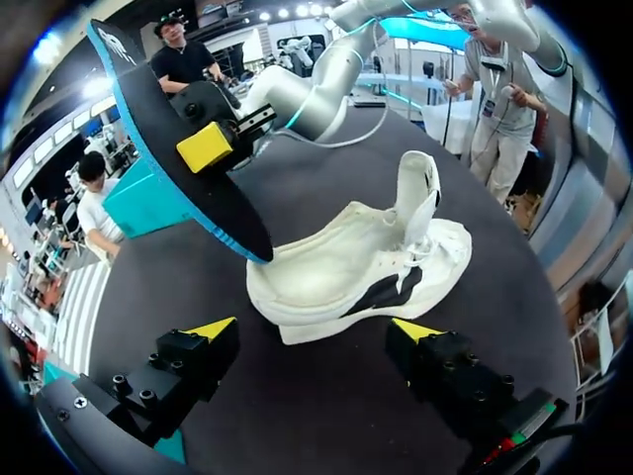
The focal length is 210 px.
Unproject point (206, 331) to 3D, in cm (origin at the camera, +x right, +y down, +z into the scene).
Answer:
(-4.9, 4.0, 7.9)

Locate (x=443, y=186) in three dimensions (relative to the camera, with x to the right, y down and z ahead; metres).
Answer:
(0.278, -0.120, 0.379)

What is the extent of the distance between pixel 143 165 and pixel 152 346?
566 millimetres

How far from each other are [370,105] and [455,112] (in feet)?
4.267

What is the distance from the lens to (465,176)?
0.396 m

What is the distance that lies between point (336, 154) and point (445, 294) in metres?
0.415

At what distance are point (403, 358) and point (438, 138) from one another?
2.269 meters

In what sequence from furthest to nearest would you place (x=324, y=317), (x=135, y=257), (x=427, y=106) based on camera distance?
(x=427, y=106) → (x=135, y=257) → (x=324, y=317)

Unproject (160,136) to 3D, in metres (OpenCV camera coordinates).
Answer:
(-0.080, -0.055, 0.076)

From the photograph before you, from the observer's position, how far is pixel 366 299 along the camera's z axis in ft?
0.594

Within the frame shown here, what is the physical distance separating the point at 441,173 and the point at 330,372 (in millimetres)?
465

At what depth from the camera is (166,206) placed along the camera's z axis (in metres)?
0.369

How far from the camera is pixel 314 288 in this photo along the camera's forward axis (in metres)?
0.198

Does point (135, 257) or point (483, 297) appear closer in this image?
point (483, 297)

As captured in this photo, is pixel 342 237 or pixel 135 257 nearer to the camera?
pixel 342 237

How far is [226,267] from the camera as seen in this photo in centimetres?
31.5

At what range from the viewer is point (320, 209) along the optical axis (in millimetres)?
373

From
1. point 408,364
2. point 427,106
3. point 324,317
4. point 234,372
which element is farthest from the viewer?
point 427,106

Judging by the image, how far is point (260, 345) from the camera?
23.1cm

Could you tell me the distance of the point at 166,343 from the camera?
5.5 cm

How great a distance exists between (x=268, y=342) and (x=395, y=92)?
501.5 cm

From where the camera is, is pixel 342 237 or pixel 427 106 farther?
pixel 427 106

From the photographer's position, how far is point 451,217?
32.2cm
